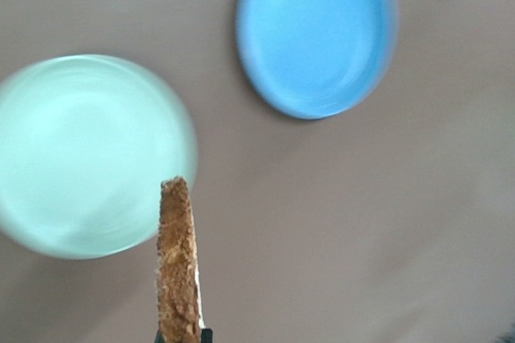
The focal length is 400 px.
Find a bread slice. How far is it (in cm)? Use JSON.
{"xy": [178, 286], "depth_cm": 14.4}
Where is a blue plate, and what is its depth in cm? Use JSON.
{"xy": [317, 21], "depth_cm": 46.2}
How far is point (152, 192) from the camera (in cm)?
44.1
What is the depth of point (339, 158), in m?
0.531
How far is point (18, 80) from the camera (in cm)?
37.5
